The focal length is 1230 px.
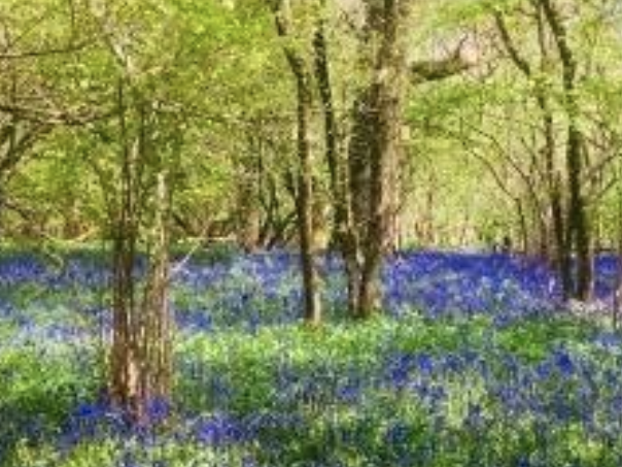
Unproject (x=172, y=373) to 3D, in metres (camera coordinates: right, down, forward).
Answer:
(-1.10, 1.13, 10.00)

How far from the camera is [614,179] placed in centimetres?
1685

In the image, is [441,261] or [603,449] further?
[441,261]

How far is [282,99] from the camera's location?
773 inches

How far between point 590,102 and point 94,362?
735 centimetres

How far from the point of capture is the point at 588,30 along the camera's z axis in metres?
15.1

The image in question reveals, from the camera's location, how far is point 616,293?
15.0m

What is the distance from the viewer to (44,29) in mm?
14024

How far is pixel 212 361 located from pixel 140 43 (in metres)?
3.61

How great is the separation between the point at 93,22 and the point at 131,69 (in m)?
0.64

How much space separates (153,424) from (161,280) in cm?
115

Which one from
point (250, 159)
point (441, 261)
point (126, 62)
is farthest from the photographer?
point (441, 261)

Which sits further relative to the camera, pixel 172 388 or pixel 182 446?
pixel 172 388

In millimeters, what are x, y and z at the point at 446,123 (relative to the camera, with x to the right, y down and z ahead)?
(2476, -2009, 22431)

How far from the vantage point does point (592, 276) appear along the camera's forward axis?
17379 millimetres

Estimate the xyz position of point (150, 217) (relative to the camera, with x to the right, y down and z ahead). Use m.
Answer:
(-1.20, -0.12, 9.57)

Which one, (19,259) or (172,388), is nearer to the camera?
(172,388)

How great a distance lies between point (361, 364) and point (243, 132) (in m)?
3.18

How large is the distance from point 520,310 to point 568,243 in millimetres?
2907

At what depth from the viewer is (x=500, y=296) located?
18558mm

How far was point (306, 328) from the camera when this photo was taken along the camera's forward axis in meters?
14.2

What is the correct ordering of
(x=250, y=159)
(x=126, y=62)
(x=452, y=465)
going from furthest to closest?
(x=250, y=159) → (x=126, y=62) → (x=452, y=465)

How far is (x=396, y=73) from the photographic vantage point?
15.6 meters
